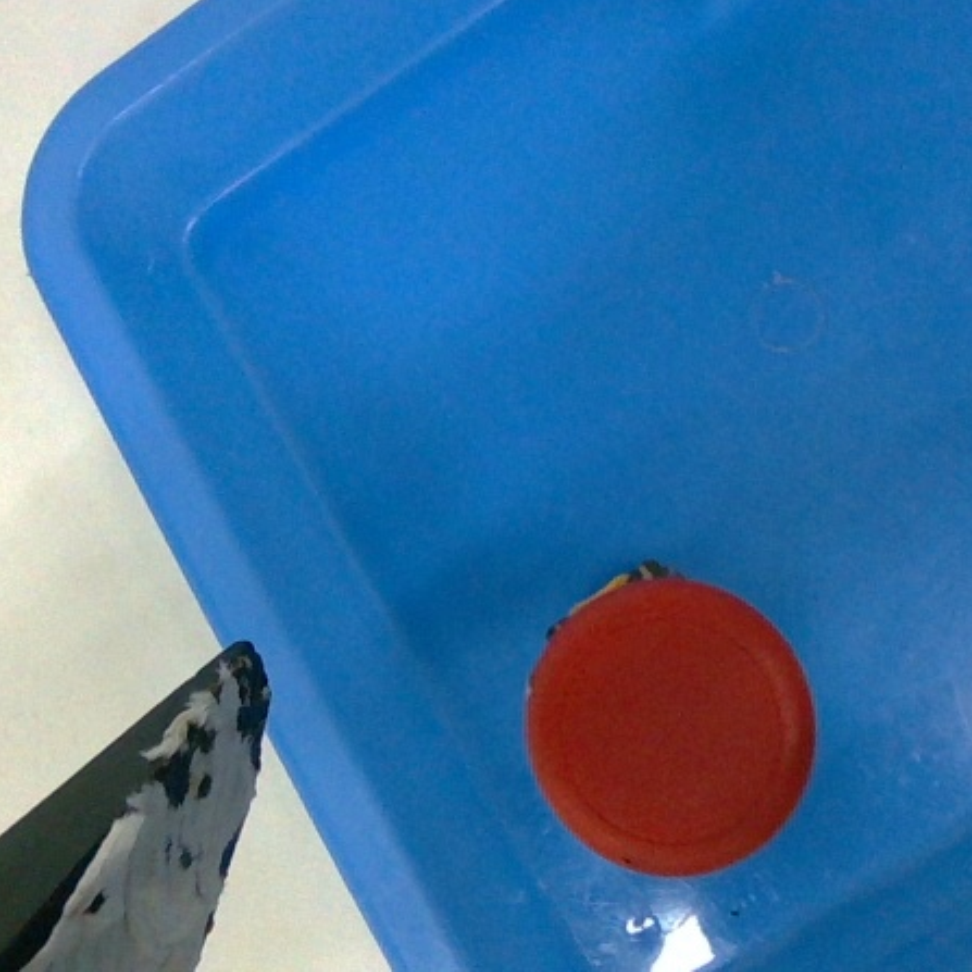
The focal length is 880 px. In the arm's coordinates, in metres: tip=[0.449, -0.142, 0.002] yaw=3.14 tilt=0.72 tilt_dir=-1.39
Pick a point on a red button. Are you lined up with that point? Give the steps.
Red button: pixel (670, 705)
Spot straight below the gripper: (646, 661)
Error right in the picture ≈ 0.003 m
Error up in the picture ≈ -0.006 m
Picture right, in the arm's axes = (cos(yaw), sin(yaw)) = (cos(3.14), sin(3.14)) = (-1.000, 0.002)
Picture up, in the arm's axes = (-sin(yaw), cos(yaw)) = (-0.002, -1.000)
Move = error right × picture right + error up × picture up = 0.003 × (-1.000, 0.002) + (-0.006) × (-0.002, -1.000) = (-0.003, 0.006) m
Target = tip + move = (0.449, -0.142) + (-0.003, 0.006) = (0.446, -0.136) m
Length of the move = √((-0.003)² + 0.006²) = 0.007 m
Lined up (within 0.02 m)? 0.007 < 0.02, so yes
